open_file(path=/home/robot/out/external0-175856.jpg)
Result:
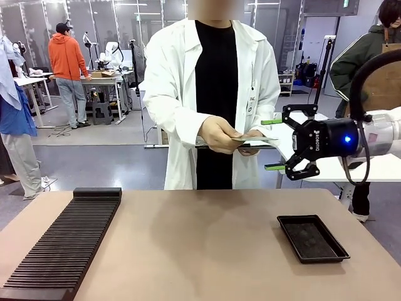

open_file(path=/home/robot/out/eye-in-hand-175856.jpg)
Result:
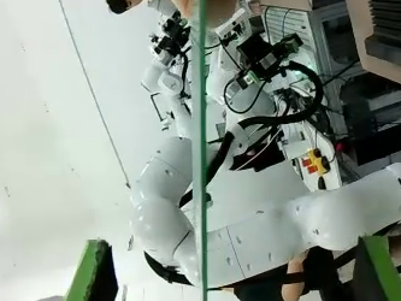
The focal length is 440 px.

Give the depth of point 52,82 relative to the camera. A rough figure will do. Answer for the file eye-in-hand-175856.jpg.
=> 4.9 m.
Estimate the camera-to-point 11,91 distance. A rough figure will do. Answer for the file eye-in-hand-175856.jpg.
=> 4.8 m.
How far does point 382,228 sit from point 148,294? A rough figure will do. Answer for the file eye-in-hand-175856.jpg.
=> 3.4 m.
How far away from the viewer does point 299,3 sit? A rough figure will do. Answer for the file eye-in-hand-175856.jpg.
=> 1.8 m.
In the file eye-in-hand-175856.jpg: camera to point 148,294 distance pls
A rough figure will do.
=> 3.9 m.
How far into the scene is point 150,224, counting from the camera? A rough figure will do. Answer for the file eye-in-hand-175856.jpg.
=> 0.8 m.
